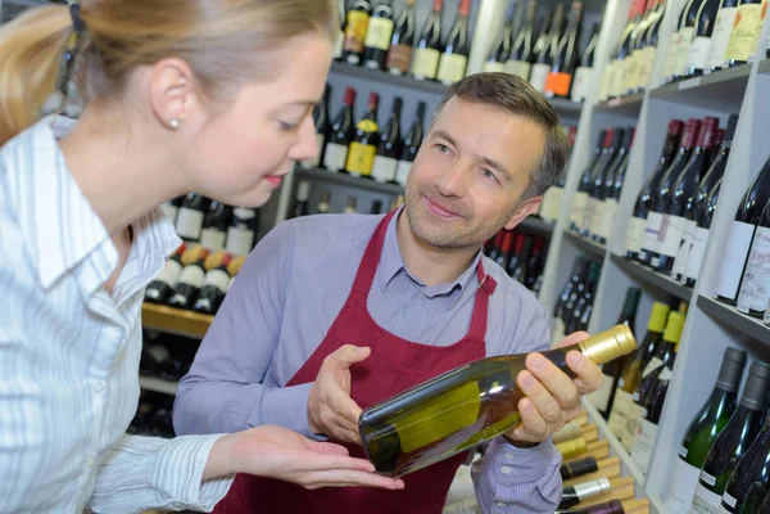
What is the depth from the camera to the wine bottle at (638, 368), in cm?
215.8
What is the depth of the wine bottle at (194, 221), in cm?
357.0
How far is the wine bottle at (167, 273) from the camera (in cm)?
316.8
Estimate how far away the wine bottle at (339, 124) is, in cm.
389.1
